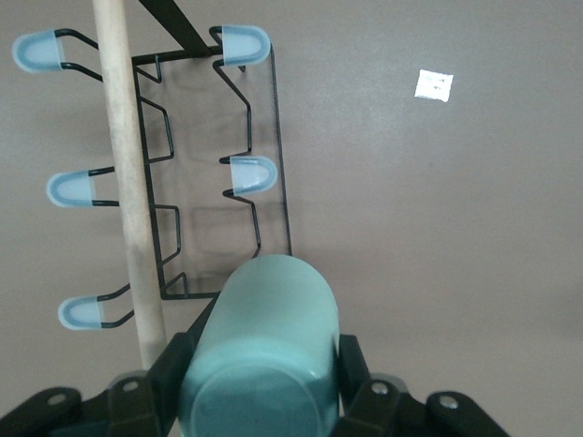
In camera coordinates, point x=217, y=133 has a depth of 13.4 in.
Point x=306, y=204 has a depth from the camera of 13.6 in.
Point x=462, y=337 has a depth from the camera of 13.9 in.
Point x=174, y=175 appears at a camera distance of 13.7 in.
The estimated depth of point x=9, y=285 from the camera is 14.6 in.
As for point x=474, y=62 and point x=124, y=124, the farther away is point x=474, y=62.
